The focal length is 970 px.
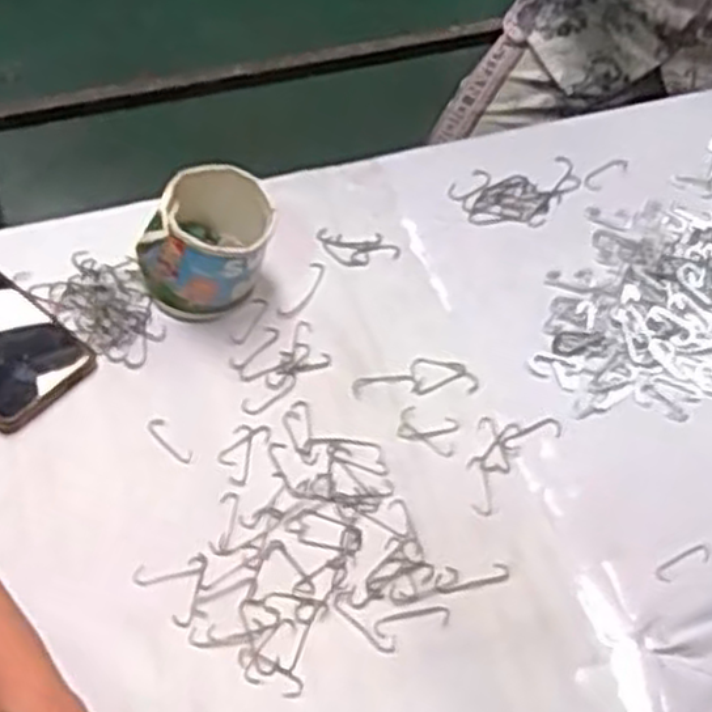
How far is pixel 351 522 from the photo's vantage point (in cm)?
61.1

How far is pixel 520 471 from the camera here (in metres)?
0.639

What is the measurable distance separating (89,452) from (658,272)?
441mm

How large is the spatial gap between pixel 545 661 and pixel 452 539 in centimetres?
8.8

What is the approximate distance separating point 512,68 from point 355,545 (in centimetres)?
71.6

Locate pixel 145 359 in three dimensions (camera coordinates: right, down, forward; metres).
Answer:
(-0.145, 0.002, 0.668)

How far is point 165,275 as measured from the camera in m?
0.667

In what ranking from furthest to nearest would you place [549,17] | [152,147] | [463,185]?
[152,147]
[549,17]
[463,185]

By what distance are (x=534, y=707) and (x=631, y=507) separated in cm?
14.6

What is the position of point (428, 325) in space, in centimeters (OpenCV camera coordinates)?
(5.2, -2.2, 70.3)

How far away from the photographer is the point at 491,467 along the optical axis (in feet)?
2.099

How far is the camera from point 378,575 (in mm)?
591

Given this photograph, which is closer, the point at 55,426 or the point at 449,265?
the point at 55,426

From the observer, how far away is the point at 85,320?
68.3 cm

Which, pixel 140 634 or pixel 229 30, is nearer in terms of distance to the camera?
pixel 140 634

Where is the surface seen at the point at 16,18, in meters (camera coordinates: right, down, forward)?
(-0.715, -0.710, 2.002)

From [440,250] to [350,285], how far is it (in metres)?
0.079

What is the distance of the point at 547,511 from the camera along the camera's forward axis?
0.626m

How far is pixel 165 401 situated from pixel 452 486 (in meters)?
0.198

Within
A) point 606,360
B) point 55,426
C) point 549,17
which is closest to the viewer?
point 55,426

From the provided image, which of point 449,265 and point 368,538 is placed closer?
point 368,538

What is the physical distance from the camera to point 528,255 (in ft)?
2.469

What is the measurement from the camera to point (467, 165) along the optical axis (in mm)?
793
